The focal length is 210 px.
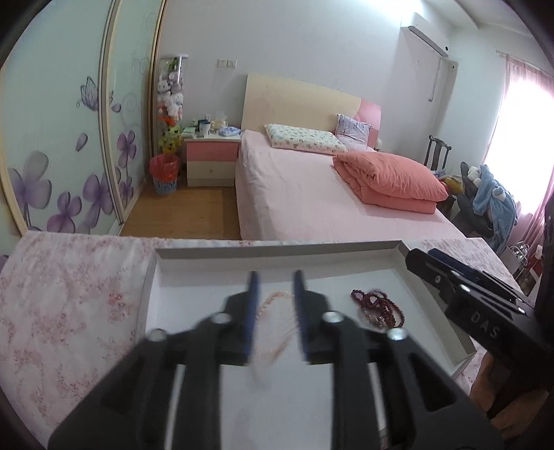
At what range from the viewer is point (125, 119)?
3.456 ft

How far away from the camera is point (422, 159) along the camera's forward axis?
238.9cm

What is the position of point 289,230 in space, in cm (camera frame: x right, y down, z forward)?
(5.0, 1.6, 80.7)

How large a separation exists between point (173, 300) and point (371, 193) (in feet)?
3.64

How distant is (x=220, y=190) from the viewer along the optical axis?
1.76 m

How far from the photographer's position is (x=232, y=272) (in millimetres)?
216

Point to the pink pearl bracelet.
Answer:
(277, 322)

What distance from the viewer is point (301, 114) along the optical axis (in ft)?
5.89

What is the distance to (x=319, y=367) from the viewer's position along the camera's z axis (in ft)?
0.50

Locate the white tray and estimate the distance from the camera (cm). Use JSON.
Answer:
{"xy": [277, 250], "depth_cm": 22.7}

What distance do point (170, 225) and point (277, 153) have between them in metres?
0.90

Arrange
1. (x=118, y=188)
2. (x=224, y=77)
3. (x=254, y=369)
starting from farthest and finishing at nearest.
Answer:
(x=224, y=77), (x=118, y=188), (x=254, y=369)

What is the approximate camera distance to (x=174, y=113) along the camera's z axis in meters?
1.43

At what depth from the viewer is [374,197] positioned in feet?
3.51

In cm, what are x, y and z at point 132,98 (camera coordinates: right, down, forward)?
(-104.7, -92.5, 107.4)

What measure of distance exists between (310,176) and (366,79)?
5.010 ft

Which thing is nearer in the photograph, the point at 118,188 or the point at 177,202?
the point at 118,188

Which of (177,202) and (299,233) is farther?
(177,202)

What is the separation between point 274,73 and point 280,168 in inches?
42.28
